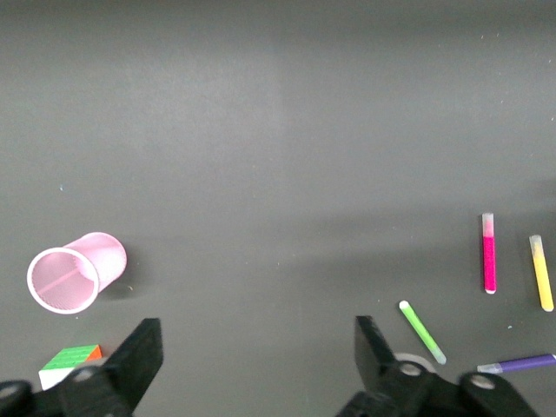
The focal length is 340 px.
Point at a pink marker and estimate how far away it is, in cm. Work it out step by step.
Pixel: (489, 251)
Edge pixels: (488, 213), (490, 293)
Size in the image = sqrt((490 - 488)^2 + (293 - 213)^2) = 80 px
True size: about 13.2 cm
Depth = focal length * true size / size in the image = 340 * 13.2 / 80 = 56.1 cm
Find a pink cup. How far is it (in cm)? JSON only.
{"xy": [68, 275], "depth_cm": 49.3}
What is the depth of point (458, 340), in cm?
56.3
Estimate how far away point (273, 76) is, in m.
0.477
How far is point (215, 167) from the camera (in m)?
0.501
